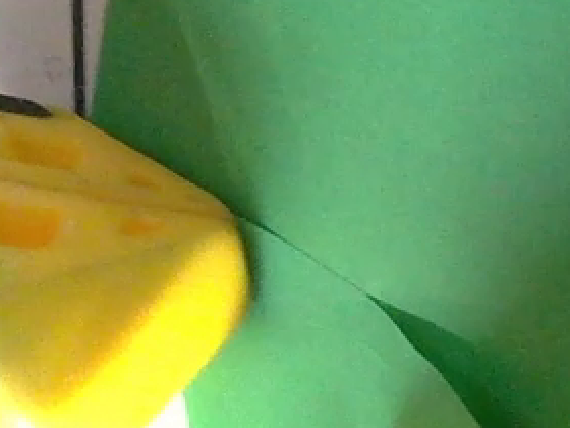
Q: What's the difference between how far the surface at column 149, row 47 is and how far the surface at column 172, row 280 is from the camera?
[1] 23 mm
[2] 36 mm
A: [1]
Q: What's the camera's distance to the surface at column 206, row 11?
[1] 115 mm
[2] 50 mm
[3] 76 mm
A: [1]
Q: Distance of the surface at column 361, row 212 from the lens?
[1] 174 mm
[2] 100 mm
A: [2]
